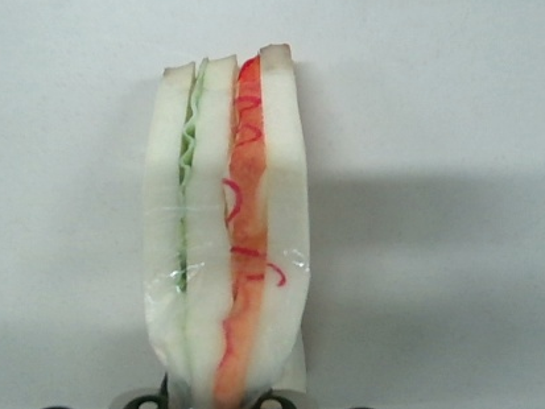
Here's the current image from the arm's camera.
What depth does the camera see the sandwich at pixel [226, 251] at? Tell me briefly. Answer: Looks like 13.5 cm.
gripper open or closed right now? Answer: Partly open, around an item
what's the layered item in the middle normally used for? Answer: It's normally eaten as a snack or light meal.
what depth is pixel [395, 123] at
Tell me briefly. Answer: It's roughly 20.9 cm from the lens.
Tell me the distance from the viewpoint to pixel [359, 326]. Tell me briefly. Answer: The depth is 22.7 cm.
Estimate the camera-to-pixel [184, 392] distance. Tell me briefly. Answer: Approximately 12.3 cm.
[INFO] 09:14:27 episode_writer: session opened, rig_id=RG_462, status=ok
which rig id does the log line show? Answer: The rig id in the log is RG_462.
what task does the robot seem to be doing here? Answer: It seems to be picking up or placing a wrapped sandwich.
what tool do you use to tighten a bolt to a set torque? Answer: A torque wrench
